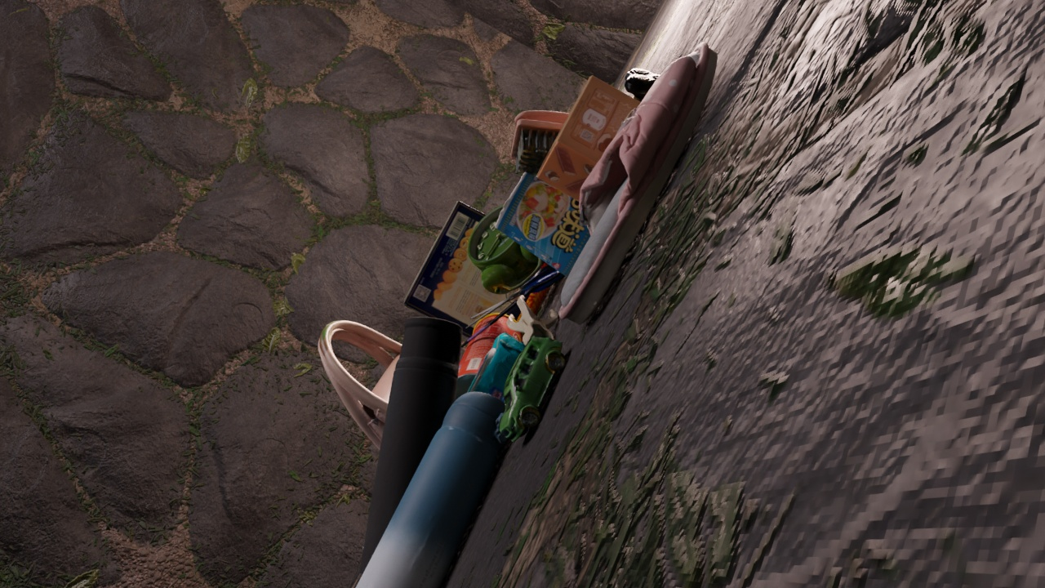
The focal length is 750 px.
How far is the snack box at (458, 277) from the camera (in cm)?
114.3
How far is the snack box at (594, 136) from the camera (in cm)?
76.9
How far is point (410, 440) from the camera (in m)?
0.699
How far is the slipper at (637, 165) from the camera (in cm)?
62.6
